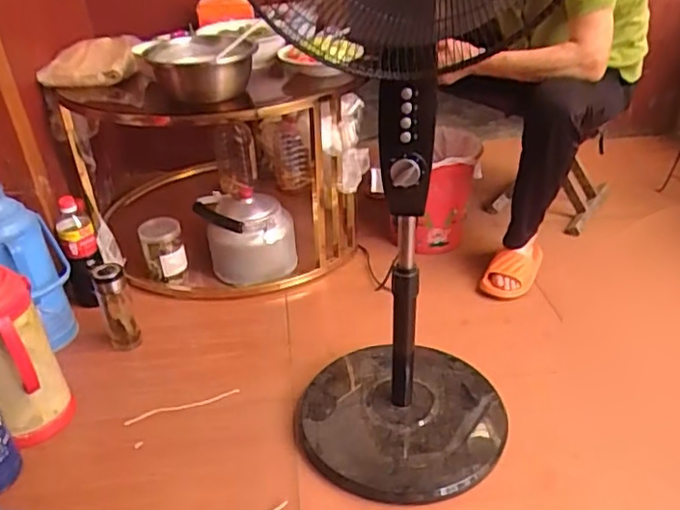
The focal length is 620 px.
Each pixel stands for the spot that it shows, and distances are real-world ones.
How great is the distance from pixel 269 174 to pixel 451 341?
932 mm

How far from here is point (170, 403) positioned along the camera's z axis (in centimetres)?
115.5

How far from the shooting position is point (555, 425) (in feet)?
3.595

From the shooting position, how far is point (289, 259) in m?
1.482

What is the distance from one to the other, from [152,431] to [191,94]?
2.037 ft

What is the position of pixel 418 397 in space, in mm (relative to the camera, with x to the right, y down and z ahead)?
(140, 257, 1097)

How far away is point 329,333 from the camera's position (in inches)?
56.01

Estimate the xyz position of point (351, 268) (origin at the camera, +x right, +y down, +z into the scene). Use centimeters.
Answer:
(2.8, 3.5, 150.7)

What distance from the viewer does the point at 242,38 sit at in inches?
49.33

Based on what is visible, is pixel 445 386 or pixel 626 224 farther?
pixel 626 224

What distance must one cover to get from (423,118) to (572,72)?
583 millimetres

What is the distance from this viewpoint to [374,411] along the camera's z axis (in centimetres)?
107.5

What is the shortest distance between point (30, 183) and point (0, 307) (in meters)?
0.354

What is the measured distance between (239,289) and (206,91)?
483mm

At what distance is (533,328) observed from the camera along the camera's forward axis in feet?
4.309

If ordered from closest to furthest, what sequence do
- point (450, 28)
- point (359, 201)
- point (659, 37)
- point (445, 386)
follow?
point (450, 28), point (445, 386), point (359, 201), point (659, 37)

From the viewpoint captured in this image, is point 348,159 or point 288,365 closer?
point 288,365

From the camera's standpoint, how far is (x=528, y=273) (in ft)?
4.547

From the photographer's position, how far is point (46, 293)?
118.7cm

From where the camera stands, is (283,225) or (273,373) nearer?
(273,373)

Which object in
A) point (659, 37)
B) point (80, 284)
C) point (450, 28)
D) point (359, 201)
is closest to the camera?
point (450, 28)

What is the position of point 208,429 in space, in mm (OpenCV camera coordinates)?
(-242, 322, 1116)

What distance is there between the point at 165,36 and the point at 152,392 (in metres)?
0.792
